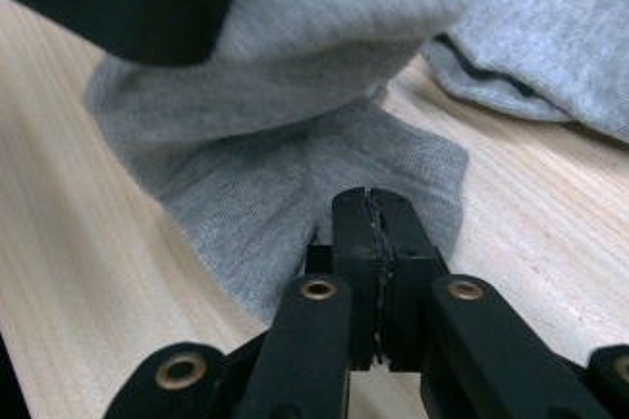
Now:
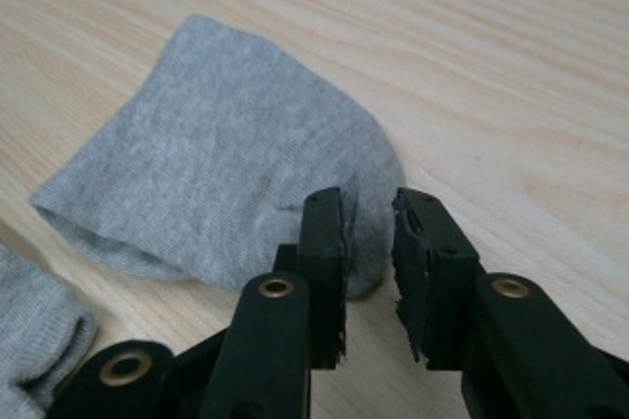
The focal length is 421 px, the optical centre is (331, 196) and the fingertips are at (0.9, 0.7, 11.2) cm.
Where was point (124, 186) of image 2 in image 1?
[497, 28]
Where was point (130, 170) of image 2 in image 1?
[502, 16]
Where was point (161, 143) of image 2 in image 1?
out of view
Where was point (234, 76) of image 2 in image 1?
out of view
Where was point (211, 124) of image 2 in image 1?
out of view
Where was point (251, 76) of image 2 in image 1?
out of view
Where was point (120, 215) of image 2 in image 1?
[496, 51]
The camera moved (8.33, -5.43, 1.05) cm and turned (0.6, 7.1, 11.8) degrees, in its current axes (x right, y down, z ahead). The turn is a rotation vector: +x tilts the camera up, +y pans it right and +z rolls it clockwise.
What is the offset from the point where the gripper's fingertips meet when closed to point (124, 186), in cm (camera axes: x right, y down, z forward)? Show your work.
Match in image 1: (497, 28)
Lens distortion: small
Corrected for the turn = (497, 28) rotated by (-0.6, -7.1, -11.8) degrees = (404, 15)
Disparity in x = 404 − 124 = 280 px
Pixels from centre = 404 − 331 = 73 px
Depth = (focal length × move right − pixels from centre × move ahead) / disparity = (421 × 8.33 − 73 × 1.05) / 280 = (3506.93 − 76.65) / 280 = 3430.28 / 280 = 12.3 cm
Right of the camera = (x − centre x) × depth / focal length = (124 − 331) × 12.3 / 421 = -6.0 cm
Down from the camera = (y − centre y) × depth / focal length = (186 − 196) × 12.3 / 421 = -0.3 cm
Offset = (right, down, depth) − fingertips = (-6.0, -0.3, 12.3) − (0.9, 0.7, 11.2) = (-6.9, -1.0, 1.1) cm
Between the fingers? no
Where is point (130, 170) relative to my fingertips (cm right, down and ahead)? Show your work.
Match in image 1: (502, 16)
Lens distortion: small
Corrected for the turn = (502, 16) rotated by (-0.6, -7.1, -11.8) degrees = (406, 3)
Disparity in x = 406 − 130 = 276 px
Pixels from centre = 406 − 331 = 75 px
Depth = (focal length × move right − pixels from centre × move ahead) / disparity = (421 × 8.33 − 75 × 1.05) / 276 = (3506.93 − 78.75) / 276 = 3428.18 / 276 = 12.4 cm
Right of the camera = (x − centre x) × depth / focal length = (130 − 331) × 12.4 / 421 = -5.9 cm
Down from the camera = (y − centre y) × depth / focal length = (170 − 196) × 12.4 / 421 = -0.8 cm
Offset = (right, down, depth) − fingertips = (-5.9, -0.8, 12.4) − (0.9, 0.7, 11.2) = (-6.8, -1.5, 1.2) cm
Between the fingers? no
